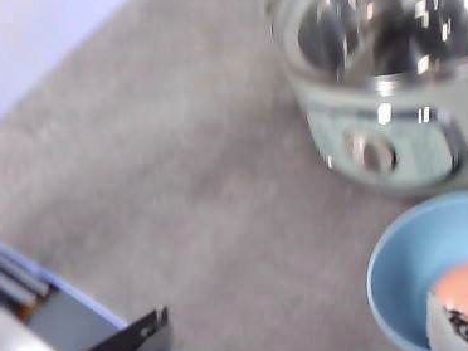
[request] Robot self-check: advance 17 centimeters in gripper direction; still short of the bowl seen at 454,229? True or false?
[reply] true
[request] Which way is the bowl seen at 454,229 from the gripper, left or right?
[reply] Right, I think.
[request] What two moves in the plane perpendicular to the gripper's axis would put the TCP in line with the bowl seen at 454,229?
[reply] The gripper should go 10.6 centimeters to the right and 8.3 centimeters down.
